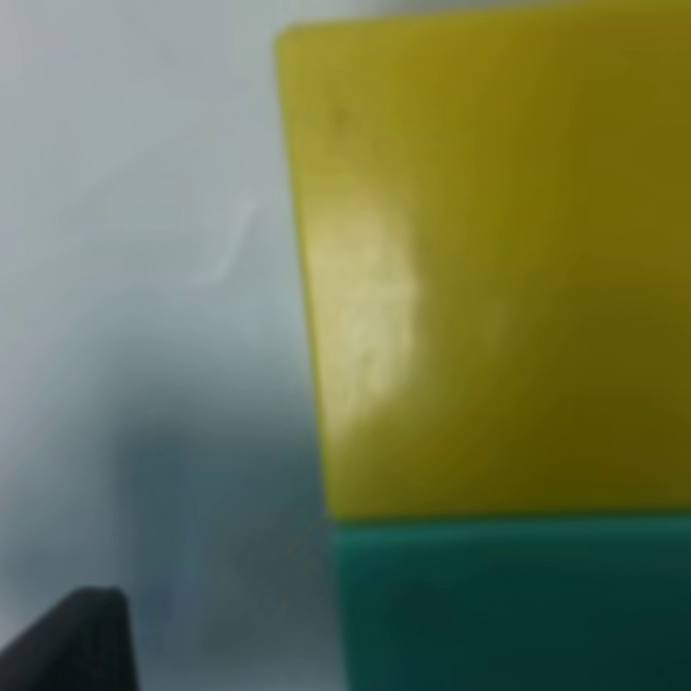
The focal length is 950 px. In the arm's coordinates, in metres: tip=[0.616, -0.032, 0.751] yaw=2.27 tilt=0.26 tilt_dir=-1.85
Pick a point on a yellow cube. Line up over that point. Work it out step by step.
Yellow cube: at (545, 270)
Going straight down, the gripper lands at: (420, 632)
Error right in the image ≈ 0.014 m
Error up in the image ≈ 0.047 m
Image right, in the arm's axes = (cos(yaw), sin(yaw)) = (cos(2.27), sin(2.27)) = (-0.644, 0.765)
Image up, in the arm's axes = (-sin(yaw), cos(yaw)) = (-0.765, -0.644)
Move = error right × image right + error up × image up = 0.014 × (-0.644, 0.765) + 0.047 × (-0.765, -0.644) = (-0.045, -0.020) m
New position = tip + move = (0.616, -0.032) + (-0.045, -0.020) = (0.571, -0.052) m
Distance to move = √((-0.045)² + (-0.020)²) = 0.049 m
Lined up already (within 0.02 m)? 0.049 ≥ 0.02, so no
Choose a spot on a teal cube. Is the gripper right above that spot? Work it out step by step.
Teal cube: at (577, 644)
Going straight down, the gripper lands at: (420, 632)
Error right in the image ≈ 0.018 m
Error up in the image ≈ 0.012 m
Image right, in the arm's axes = (cos(yaw), sin(yaw)) = (cos(2.27), sin(2.27)) = (-0.644, 0.765)
Image up, in the arm's axes = (-sin(yaw), cos(yaw)) = (-0.765, -0.644)
Move = error right × image right + error up × image up = 0.018 × (-0.644, 0.765) + 0.012 × (-0.765, -0.644) = (-0.021, 0.006) m
New position = tip + move = (0.616, -0.032) + (-0.021, 0.006) = (0.595, -0.026) m
Distance to move = √((-0.021)² + 0.006²) = 0.022 m
Lined up (within 0.02 m)? 0.022 ≥ 0.02, so no
